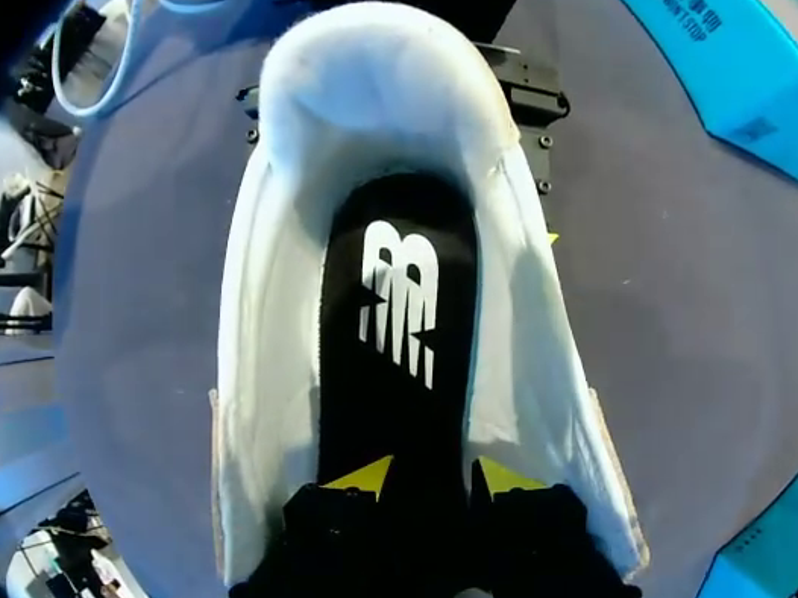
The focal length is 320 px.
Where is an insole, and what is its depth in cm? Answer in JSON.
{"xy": [401, 260], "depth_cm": 10.7}
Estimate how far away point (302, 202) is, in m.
0.080
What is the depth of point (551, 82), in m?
0.087
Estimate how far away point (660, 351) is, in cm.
16.0
